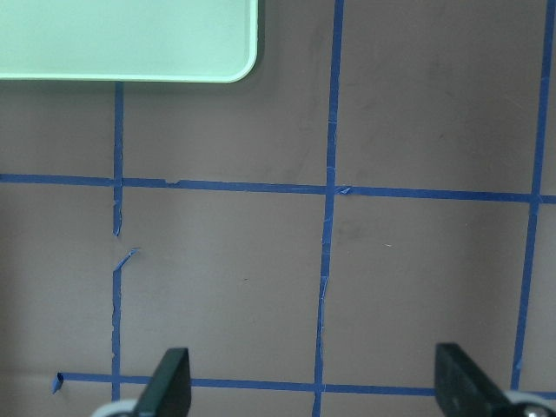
how far sideways is the mint-green rectangular tray at pixel (122, 39) from the tool tip
[a] left: 0.190 m [b] right: 0.190 m
a
Give the along-axis distance from the fingertip plane to the mint-green rectangular tray at pixel (122, 39).
[a] 0.531 m [b] 0.308 m
b
